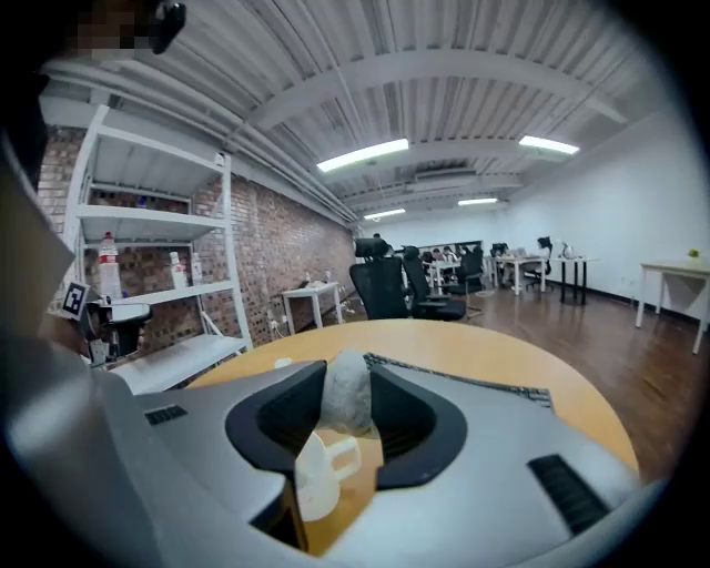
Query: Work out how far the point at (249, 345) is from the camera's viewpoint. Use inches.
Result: 42.0 in
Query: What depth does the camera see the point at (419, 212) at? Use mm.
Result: 4274 mm
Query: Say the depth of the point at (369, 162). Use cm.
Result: 214.8 cm
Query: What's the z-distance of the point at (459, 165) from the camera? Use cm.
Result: 282.6 cm
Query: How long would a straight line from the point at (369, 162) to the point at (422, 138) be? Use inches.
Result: 39.7 in
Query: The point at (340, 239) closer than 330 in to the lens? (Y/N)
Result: Y
